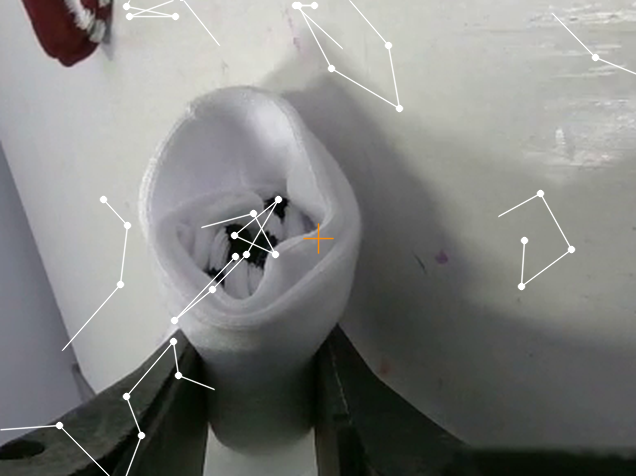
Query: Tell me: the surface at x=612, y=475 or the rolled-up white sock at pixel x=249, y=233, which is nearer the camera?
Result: surface at x=612, y=475
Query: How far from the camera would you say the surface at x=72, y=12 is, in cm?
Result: 23.0
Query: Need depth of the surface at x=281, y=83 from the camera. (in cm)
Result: 14.8
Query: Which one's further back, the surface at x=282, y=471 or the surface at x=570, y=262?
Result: surface at x=282, y=471
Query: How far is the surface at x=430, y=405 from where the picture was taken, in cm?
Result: 14.0
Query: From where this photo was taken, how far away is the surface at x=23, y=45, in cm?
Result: 37.7
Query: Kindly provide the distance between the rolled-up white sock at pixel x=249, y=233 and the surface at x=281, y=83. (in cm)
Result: 3.8
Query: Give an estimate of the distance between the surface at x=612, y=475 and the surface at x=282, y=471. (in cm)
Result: 12.5
